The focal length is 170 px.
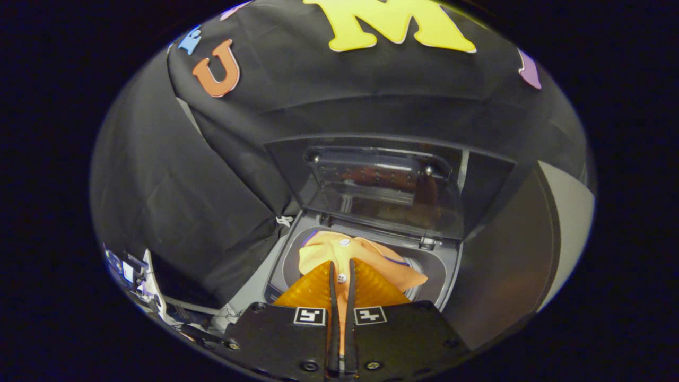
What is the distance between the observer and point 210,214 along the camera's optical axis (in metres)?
0.859

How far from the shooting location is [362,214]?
0.326m

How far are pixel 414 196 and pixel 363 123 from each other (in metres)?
0.365

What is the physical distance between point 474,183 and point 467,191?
0.018m

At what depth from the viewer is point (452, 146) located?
5.78 inches

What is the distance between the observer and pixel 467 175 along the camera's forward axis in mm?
165

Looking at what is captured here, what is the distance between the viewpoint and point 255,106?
0.516m

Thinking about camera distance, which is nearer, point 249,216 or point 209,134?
point 209,134

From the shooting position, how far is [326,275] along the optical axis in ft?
0.368

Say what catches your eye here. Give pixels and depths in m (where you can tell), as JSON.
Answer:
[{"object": "orange shirt", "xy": [360, 254]}, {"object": "grey top-loading washing machine", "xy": [448, 270], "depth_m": 0.228}, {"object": "pale panel", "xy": [571, 223]}]

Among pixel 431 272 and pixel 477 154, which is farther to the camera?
pixel 431 272

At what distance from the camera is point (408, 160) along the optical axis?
7.16 inches

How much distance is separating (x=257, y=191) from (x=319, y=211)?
0.826 m

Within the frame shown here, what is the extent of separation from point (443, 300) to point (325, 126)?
62.7 centimetres

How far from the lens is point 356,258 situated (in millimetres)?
137

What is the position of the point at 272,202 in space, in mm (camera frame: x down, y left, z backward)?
(82, 516, -1160)

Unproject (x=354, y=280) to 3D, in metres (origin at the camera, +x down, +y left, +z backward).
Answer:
(0.071, -0.007, -0.105)

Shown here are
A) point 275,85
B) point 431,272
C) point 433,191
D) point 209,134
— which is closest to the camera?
point 433,191
